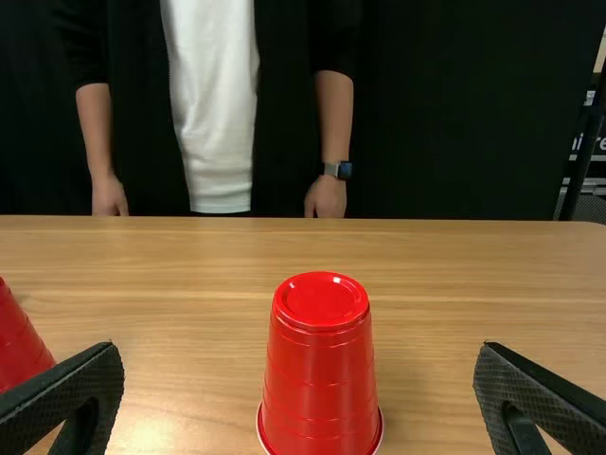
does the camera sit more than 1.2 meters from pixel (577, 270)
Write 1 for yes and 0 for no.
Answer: 0
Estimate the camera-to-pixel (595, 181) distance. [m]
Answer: 1.839 meters
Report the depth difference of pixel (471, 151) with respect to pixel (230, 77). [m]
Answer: 0.315 meters
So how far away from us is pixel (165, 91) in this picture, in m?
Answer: 0.614 meters
